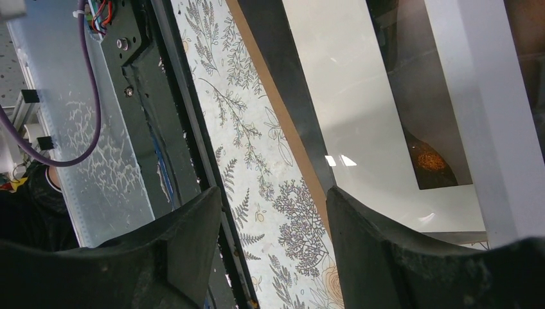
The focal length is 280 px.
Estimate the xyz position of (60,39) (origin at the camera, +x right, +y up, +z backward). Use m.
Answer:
(-0.354, 0.195, -0.454)

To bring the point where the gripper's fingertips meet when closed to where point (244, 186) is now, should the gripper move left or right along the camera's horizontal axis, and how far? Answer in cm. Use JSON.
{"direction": "left", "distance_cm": 2.7}

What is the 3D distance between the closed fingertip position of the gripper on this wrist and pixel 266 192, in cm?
8.8

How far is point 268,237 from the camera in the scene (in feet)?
0.81

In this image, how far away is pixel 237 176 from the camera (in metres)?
0.26

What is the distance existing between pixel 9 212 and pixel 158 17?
1039 mm

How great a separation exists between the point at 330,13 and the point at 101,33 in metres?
0.33

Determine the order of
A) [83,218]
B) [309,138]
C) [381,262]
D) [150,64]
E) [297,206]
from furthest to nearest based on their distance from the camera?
[83,218] > [150,64] > [297,206] > [309,138] > [381,262]

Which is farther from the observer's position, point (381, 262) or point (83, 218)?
point (83, 218)

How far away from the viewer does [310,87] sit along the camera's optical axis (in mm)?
188

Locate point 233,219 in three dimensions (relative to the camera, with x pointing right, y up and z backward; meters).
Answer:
(-0.041, -0.061, -0.273)

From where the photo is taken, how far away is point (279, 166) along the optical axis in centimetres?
22.2

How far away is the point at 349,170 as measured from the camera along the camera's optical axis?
7.24 inches

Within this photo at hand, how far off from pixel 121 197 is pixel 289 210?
32.9cm

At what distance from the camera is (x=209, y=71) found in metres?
0.25

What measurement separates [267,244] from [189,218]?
166 millimetres

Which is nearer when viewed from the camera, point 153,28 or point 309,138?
point 309,138

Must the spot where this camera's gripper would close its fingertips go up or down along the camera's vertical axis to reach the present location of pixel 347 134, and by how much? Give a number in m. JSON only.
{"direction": "up", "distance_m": 0.033}

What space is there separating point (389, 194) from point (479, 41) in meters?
0.09

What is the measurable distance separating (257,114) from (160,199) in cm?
20.1

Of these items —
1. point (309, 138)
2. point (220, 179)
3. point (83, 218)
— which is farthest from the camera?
point (83, 218)

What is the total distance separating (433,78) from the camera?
142 mm

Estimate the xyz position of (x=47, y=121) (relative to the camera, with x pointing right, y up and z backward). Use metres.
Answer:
(-0.503, 0.080, -0.606)

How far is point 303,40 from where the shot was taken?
183 millimetres

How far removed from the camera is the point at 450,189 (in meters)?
0.15

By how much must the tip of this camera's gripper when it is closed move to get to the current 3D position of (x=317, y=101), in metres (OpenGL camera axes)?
(0.029, 0.056, -0.038)

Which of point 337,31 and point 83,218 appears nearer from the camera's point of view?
point 337,31
